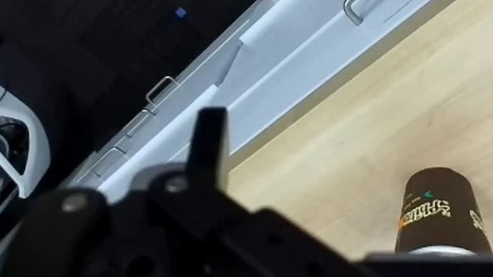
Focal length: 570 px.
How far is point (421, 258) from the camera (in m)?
0.098
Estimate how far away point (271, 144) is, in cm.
54.4
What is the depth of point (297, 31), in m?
0.769
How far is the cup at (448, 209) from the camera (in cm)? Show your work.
Physical span ~ 6.4 cm
Edge pixels: (401, 209), (479, 209)
Span in pixels = 479 - 401 = 78 px
Distance from the camera = focal length * physical span / span in pixels = 570 * 6.4 / 78 = 46.8 cm
